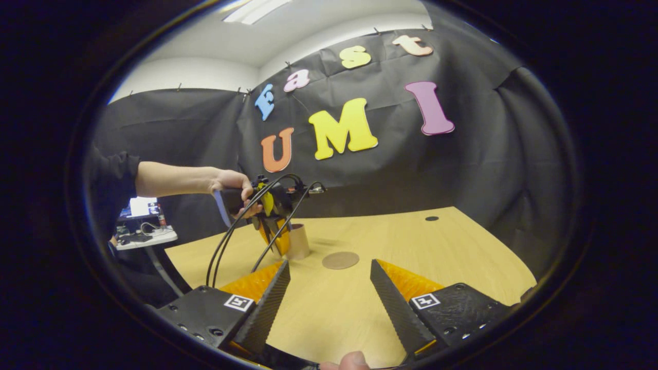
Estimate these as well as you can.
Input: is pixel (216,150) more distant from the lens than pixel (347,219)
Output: yes
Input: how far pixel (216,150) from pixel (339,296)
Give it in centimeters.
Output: 153.0
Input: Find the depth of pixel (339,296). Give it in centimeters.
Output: 23.7
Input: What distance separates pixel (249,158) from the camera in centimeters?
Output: 126.4
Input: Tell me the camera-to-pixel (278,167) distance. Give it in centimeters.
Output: 102.7
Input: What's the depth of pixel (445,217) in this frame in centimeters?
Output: 49.1
